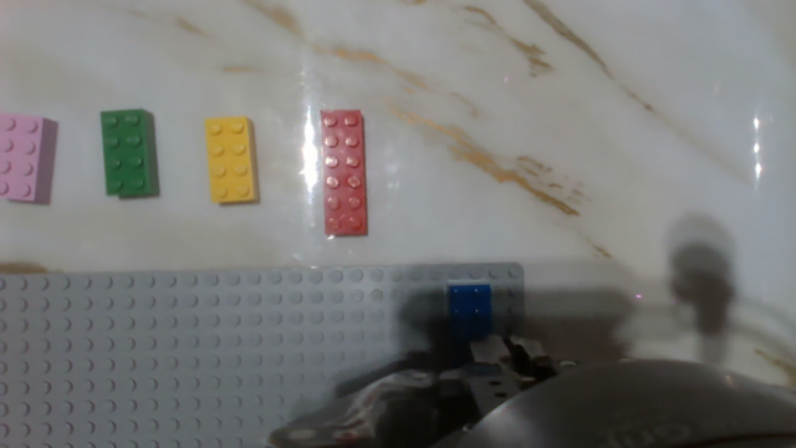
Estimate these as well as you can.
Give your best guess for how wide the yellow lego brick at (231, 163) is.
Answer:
1.7 cm
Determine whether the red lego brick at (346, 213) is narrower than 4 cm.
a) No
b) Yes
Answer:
b
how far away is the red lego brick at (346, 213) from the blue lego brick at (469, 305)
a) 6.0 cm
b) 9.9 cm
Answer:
a
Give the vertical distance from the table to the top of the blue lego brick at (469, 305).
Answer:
2.0 cm
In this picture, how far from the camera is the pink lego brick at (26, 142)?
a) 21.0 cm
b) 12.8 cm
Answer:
a
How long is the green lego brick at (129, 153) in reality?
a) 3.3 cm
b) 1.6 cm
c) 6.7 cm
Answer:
a
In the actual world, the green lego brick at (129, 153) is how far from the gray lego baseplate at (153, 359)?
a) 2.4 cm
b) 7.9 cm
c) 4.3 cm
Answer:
b
